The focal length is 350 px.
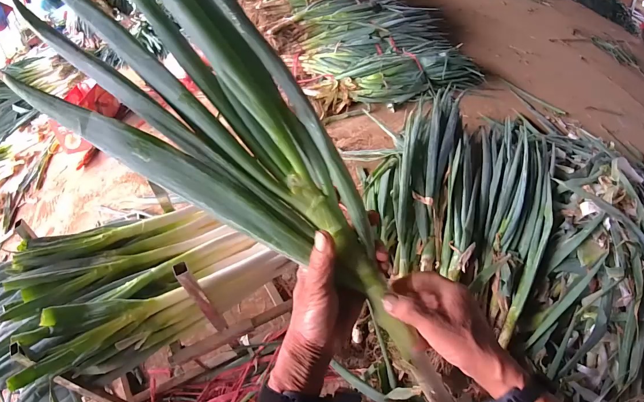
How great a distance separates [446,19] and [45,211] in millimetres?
2992

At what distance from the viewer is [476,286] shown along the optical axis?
80.9 cm

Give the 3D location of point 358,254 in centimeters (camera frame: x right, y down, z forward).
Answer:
(3.6, 5.3, 34.6)

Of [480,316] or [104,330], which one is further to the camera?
[104,330]

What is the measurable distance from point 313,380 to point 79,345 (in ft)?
1.489

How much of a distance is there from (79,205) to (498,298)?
1.593m

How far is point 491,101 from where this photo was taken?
164.0 centimetres

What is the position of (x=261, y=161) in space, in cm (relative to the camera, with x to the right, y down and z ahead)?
(-5.6, -3.7, 32.5)

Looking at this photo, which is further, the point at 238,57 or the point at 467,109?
the point at 467,109

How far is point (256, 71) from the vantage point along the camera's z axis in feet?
1.050

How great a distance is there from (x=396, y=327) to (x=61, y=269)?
26.10 inches

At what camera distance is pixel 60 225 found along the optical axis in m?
1.225

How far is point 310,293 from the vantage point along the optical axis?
12.75 inches

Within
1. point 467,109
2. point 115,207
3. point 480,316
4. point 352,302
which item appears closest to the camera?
point 480,316

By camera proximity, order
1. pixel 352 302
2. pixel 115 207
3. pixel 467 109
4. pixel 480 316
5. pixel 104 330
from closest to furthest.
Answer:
pixel 480 316
pixel 352 302
pixel 104 330
pixel 115 207
pixel 467 109

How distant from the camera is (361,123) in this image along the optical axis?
1.456 meters

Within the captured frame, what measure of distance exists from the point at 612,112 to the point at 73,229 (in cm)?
304.6

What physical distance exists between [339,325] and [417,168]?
751 millimetres

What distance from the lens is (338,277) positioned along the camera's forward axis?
0.336 meters

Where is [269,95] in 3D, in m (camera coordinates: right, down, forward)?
(-0.050, -0.102, 0.327)

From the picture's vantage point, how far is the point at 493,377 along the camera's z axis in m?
0.266

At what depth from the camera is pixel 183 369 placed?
0.831 m
